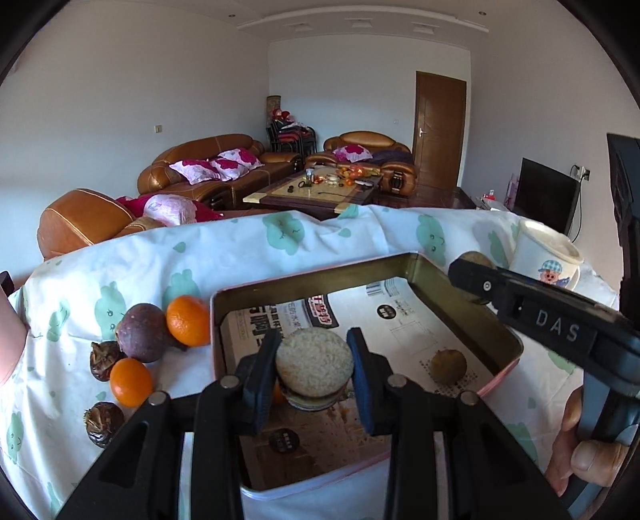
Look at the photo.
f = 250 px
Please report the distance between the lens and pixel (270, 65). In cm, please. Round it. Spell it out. three hundred twenty-seven centimetres
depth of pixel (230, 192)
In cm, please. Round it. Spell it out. two hundred six centimetres
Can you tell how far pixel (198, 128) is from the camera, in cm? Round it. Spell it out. two hundred forty-seven centimetres
